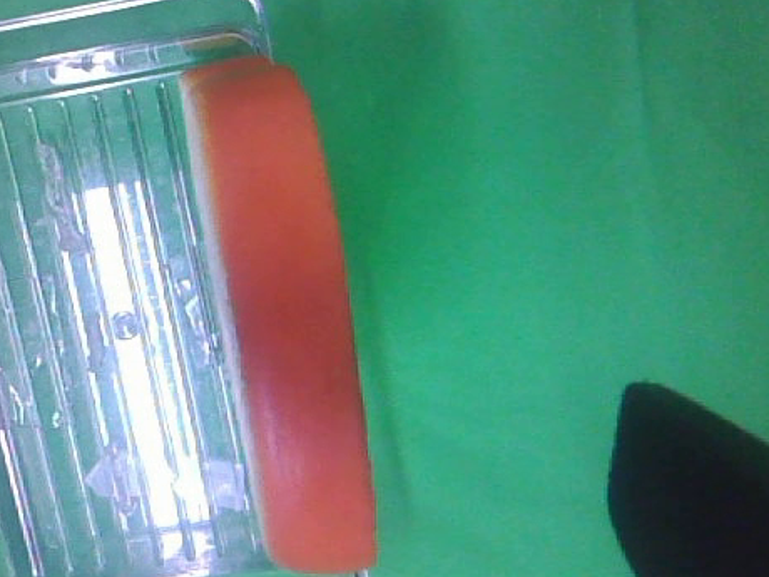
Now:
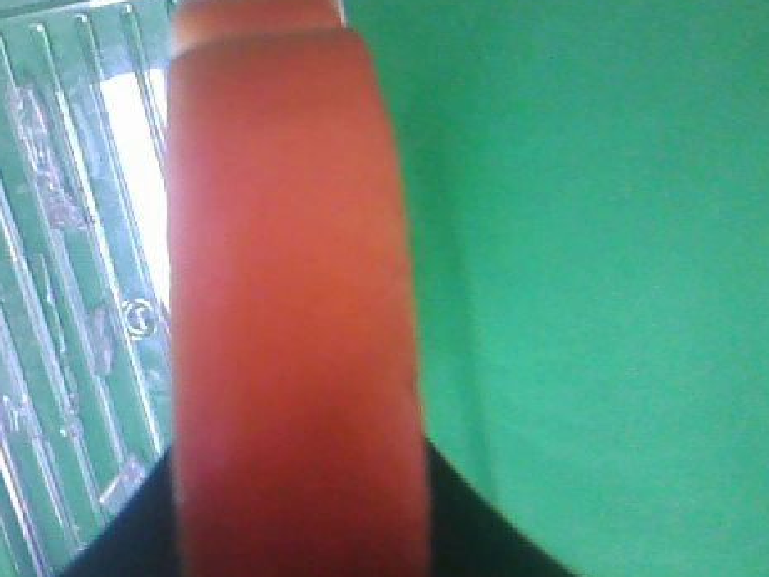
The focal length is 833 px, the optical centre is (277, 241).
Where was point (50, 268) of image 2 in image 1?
[57, 285]
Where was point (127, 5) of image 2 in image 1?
[128, 89]
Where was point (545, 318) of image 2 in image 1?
[434, 324]
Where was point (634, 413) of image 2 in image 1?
[503, 400]
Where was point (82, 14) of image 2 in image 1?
[94, 94]
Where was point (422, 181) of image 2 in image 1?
[340, 218]
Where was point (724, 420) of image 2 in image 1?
[570, 405]
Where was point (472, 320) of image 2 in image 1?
[380, 326]
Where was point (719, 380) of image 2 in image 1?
[563, 372]
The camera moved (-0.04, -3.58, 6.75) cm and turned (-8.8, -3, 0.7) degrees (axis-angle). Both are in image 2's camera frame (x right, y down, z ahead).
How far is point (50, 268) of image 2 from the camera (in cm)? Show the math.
Match in image 1: (57, 285)
Lens distortion: small
Corrected for the turn = (57, 285) rotated by (8.8, 3, -0.7) degrees = (102, 159)
Disparity in y = 159 - 268 = -109 px
Pixels from centre = 159 - 241 = -82 px
Depth = (focal length · move down - pixels from centre · move ahead) / disparity = (833 · (-3.58) - (-82) · 6.75) / (-109) = (-2982.14 - (-553.5)) / (-109) = -2428.64 / (-109) = 22.3 cm
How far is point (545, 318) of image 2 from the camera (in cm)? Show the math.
Match in image 1: (434, 324)
Lens distortion: small
Corrected for the turn = (434, 324) rotated by (8.8, 3, -0.7) degrees = (479, 194)
Disparity in y = 194 - 318 = -124 px
Pixels from centre = 194 - 241 = -47 px
Depth = (focal length · move down - pixels from centre · move ahead) / disparity = (833 · (-3.58) - (-47) · 6.75) / (-124) = (-2982.14 - (-317.25)) / (-124) = -2664.89 / (-124) = 21.5 cm
